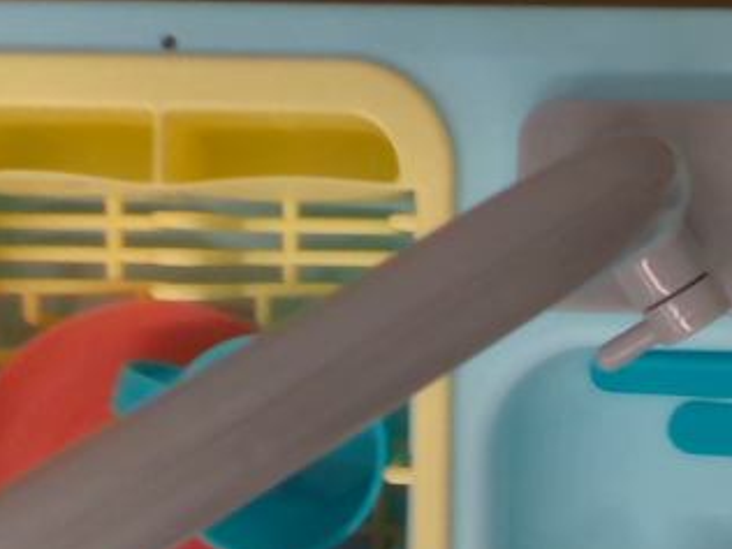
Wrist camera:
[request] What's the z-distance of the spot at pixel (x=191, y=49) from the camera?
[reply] Estimated at 36.1 cm.
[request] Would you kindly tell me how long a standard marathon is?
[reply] About 42.195 kilometres
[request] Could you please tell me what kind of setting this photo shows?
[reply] It shows a light blue sink area that looks like part of a toy kitchen.
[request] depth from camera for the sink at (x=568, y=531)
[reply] It's roughly 40.3 cm from the lens.
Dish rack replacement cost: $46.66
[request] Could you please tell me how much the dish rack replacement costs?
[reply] The dish rack replacement costs $46.66.
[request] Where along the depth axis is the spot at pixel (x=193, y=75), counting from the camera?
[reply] Looks like 35.5 cm.
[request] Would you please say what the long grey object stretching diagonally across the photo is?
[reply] It is the spout of a faucet.
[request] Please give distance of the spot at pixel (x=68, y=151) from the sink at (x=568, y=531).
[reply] It comes to 17.3 cm.
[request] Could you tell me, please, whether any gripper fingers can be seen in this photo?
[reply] No, none are visible.
